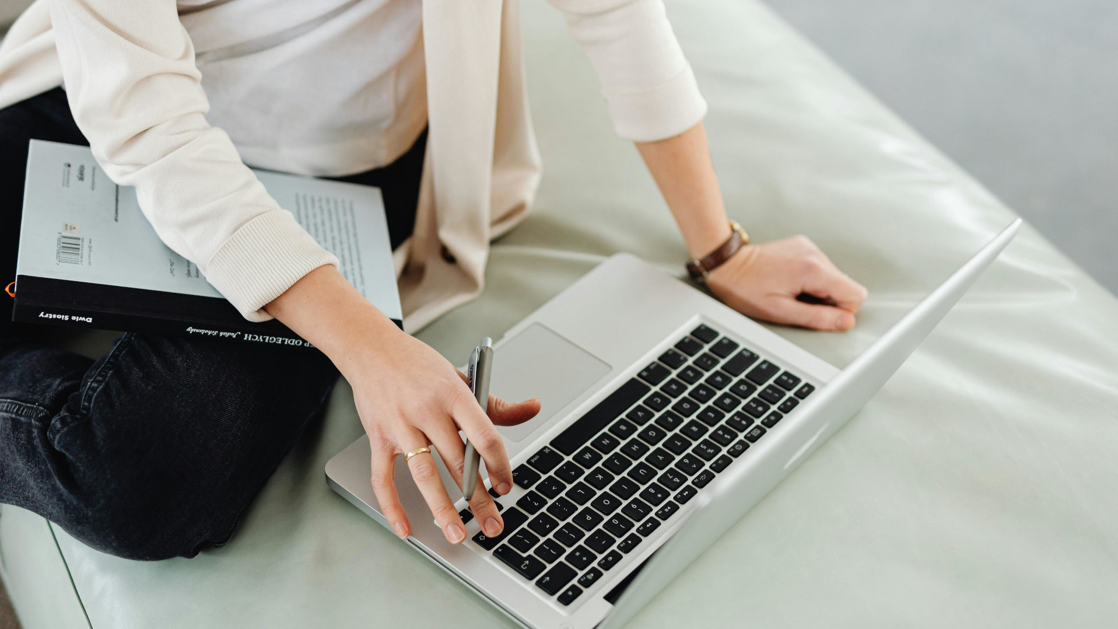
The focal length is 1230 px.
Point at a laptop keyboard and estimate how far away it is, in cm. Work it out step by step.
Pixel: (636, 459)
Edges: (509, 566), (770, 362)
Span in pixels = sqrt((770 - 509)**2 + (566 - 362)**2) = 331 px
Actual span ~ 21.0 cm
Distance = focal length * actual span / span in pixels = 1230 * 21.0 / 331 = 78.0 cm
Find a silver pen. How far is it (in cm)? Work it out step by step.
Pixel: (482, 397)
Edges: (468, 500), (485, 337)
Span in pixels = sqrt((485 - 468)**2 + (500 - 337)**2) = 164 px
Actual span ~ 9.5 cm
Distance = focal length * actual span / span in pixels = 1230 * 9.5 / 164 = 71.2 cm
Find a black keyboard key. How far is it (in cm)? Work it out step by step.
Pixel: (599, 416)
Edges: (533, 465), (643, 383)
Span in pixels = sqrt((643 - 533)**2 + (465 - 383)**2) = 137 px
Actual span ~ 8.9 cm
Distance = focal length * actual span / span in pixels = 1230 * 8.9 / 137 = 79.9 cm
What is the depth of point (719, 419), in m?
0.807
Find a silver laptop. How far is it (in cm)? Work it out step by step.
Pixel: (640, 437)
Edges: (421, 549), (1014, 231)
Span in pixels = sqrt((1014 - 421)**2 + (549 - 231)**2) = 673 px
Actual span ~ 42.5 cm
Distance = focal length * actual span / span in pixels = 1230 * 42.5 / 673 = 77.7 cm
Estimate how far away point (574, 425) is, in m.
0.797
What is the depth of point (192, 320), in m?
0.762
